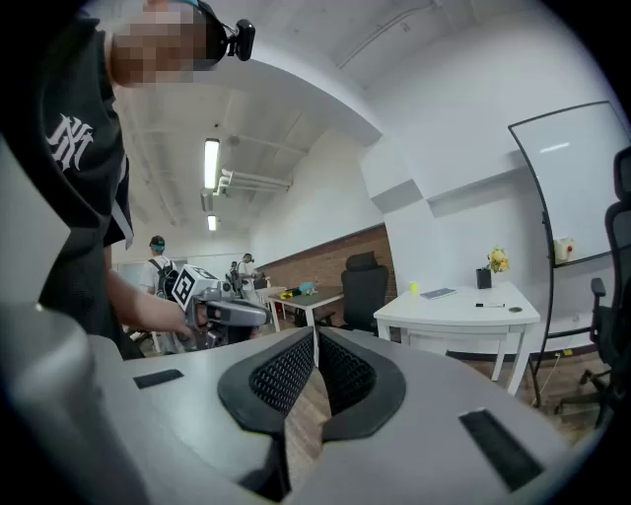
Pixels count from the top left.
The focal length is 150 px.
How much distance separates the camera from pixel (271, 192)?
approx. 328.1 cm
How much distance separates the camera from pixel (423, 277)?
approx. 105.9 cm
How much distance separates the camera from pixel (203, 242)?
approx. 402.0 cm
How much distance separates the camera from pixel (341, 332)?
approx. 9.7 cm
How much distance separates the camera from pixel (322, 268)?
approx. 234.5 cm
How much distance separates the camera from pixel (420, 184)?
approx. 100.3 cm
